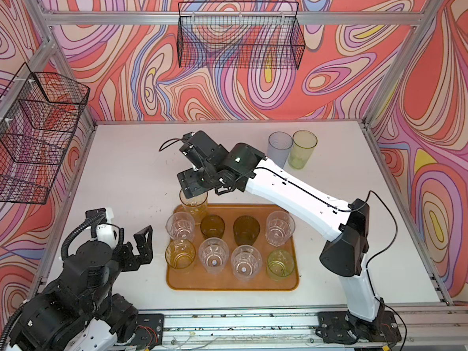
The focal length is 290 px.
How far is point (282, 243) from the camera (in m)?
0.890
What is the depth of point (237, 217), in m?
0.849
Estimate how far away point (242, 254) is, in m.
0.825
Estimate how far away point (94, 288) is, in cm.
48.3
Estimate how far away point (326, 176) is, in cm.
106.1
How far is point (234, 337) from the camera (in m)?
0.741
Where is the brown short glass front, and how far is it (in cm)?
(211, 225), 85.8 cm
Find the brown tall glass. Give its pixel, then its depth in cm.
(246, 228), 84.9 cm
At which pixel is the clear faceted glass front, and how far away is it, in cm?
(213, 252), 87.0 cm
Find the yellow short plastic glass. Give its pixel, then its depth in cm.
(180, 253), 87.0 cm
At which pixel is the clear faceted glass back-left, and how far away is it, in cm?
(181, 225), 91.2 cm
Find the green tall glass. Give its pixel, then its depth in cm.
(304, 141), 98.3 cm
